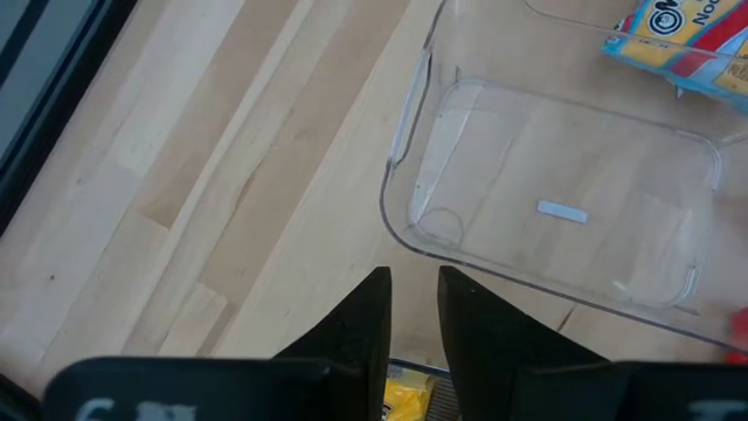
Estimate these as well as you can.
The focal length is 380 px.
How should I move — left/right, up/down — so the gripper aims at the logo at column 666, row 19?
right: 20.4 cm and up: 9.7 cm
How much lateral travel brings the tool tip in line with the blue-edged maruchan packet at column 699, row 23?
right: 22.3 cm
Along the approach axis only, how far from the fingertips to the logo at column 666, row 19?
21.5 cm
How much farther forward along the tool axis is the blue-edged maruchan packet at column 699, row 23 than the fingertips?
20.7 cm
